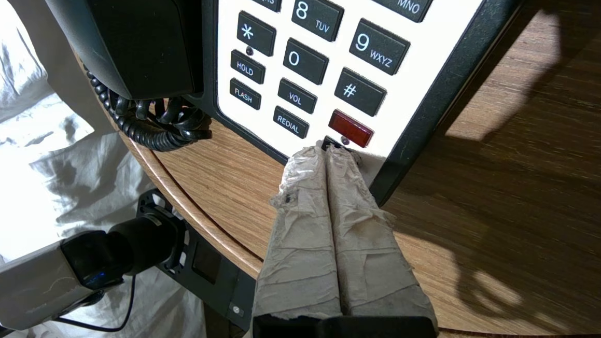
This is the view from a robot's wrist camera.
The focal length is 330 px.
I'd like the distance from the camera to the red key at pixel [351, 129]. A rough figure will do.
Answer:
4 in
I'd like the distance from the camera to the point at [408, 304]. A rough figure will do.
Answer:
3 in
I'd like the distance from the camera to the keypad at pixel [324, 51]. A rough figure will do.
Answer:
4 in
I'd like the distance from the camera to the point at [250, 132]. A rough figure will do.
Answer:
6 in
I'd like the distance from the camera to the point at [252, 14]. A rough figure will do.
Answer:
4 in
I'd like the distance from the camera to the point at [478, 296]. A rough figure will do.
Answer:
6 in
